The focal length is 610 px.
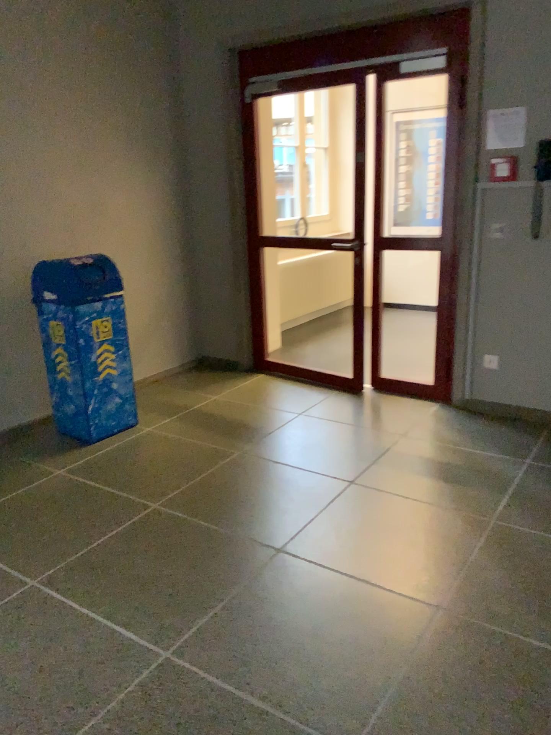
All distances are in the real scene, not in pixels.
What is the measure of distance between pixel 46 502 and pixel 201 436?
3.34 ft

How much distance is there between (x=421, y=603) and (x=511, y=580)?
1.26 ft

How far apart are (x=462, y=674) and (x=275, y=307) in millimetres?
3452

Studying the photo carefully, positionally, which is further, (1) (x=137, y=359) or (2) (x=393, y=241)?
(1) (x=137, y=359)

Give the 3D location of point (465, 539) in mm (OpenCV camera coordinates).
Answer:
(803, 759, 2553)

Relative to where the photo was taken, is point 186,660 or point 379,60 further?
point 379,60

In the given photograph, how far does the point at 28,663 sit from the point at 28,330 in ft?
7.65

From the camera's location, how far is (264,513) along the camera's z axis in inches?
111

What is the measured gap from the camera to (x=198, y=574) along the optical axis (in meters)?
2.40

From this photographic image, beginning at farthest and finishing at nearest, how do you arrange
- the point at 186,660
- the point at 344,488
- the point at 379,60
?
the point at 379,60 > the point at 344,488 > the point at 186,660

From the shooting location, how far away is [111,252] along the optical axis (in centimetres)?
431

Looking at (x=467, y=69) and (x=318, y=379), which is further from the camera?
(x=318, y=379)

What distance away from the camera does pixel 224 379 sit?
188 inches

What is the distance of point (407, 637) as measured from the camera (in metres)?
2.02

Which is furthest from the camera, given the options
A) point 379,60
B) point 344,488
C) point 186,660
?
point 379,60

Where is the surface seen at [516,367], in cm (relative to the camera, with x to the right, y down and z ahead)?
(150, 5, 376)

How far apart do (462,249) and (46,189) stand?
2.63 m

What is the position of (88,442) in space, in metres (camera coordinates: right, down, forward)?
(-1.12, 0.50, 3.67)

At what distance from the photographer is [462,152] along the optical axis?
363 cm

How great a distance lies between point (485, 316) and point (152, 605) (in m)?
2.64

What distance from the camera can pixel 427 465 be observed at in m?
3.22

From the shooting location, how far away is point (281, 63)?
13.7 feet

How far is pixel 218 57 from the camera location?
445 centimetres
